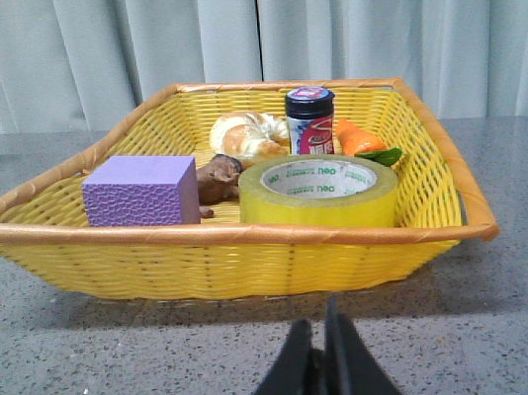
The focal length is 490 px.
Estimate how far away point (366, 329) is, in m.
0.27
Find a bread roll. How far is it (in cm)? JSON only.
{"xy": [247, 134], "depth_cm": 49.6}
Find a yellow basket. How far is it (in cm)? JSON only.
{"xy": [247, 258], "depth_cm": 27.0}
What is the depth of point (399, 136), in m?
0.49
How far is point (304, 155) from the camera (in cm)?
38.7
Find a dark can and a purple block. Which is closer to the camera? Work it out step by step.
Dark can: pixel (309, 119), depth ≈ 46.5 cm
Purple block: pixel (140, 191), depth ≈ 31.2 cm
Depths: 31.2 < 46.5
Closer to the camera: purple block
